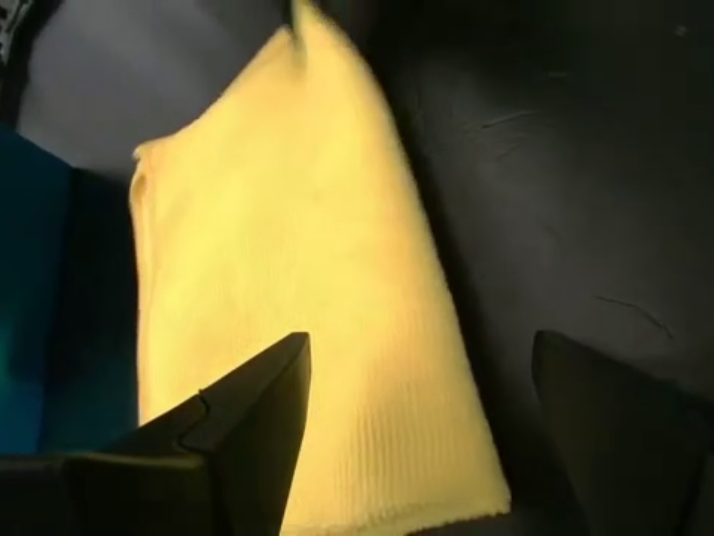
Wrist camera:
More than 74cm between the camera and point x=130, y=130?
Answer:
no
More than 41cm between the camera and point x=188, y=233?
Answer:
no
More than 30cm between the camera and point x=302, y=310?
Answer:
no
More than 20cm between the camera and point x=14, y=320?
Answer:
yes
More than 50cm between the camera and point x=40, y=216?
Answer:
no
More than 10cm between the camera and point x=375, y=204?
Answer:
yes
